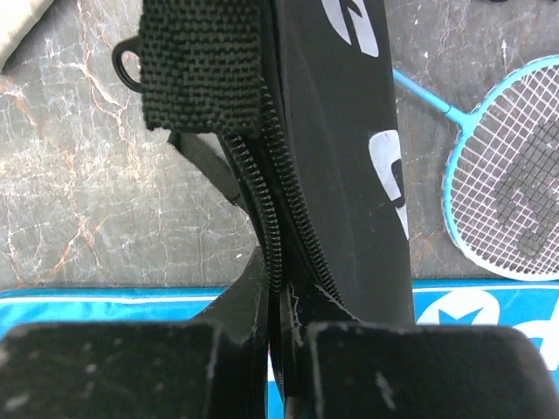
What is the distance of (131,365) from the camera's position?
1.27 inches

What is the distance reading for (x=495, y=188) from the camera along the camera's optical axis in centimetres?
33.4

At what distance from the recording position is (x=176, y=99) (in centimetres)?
6.3

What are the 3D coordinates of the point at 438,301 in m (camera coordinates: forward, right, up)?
(0.364, 0.155, -0.089)

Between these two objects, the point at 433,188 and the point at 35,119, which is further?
the point at 433,188

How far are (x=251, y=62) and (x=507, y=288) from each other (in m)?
0.40

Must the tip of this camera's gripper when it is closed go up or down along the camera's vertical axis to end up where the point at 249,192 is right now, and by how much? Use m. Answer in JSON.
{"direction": "up", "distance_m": 0.021}

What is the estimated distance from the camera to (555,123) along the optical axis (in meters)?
0.33

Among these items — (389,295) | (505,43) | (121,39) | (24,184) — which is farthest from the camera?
(505,43)

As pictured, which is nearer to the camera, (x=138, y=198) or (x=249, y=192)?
(x=249, y=192)

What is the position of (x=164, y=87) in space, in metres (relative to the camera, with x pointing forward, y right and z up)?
(0.062, -0.019, 0.020)

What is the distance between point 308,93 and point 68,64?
22.3cm

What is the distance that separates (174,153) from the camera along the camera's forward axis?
298 millimetres

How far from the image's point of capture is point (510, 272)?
0.37 metres

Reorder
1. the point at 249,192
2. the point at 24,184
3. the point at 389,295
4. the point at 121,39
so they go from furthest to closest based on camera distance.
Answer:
1. the point at 24,184
2. the point at 121,39
3. the point at 389,295
4. the point at 249,192

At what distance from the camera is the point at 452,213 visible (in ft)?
1.10

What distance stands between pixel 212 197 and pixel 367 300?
0.616 feet

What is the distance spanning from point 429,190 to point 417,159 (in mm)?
33

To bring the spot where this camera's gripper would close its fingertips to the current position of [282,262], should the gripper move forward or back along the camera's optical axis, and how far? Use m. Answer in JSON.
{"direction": "back", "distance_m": 0.050}

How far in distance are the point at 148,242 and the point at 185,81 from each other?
0.28m

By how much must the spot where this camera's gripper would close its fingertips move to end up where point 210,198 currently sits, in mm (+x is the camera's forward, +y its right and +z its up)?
(164, -56, 26)

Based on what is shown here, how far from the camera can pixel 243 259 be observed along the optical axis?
1.103 ft

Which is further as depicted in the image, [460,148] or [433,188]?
[433,188]

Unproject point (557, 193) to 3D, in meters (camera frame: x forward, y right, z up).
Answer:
(0.351, 0.261, 0.015)

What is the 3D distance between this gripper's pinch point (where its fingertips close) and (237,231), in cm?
18.0

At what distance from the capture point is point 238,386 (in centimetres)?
5.3

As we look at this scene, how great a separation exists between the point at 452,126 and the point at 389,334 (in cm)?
33.4
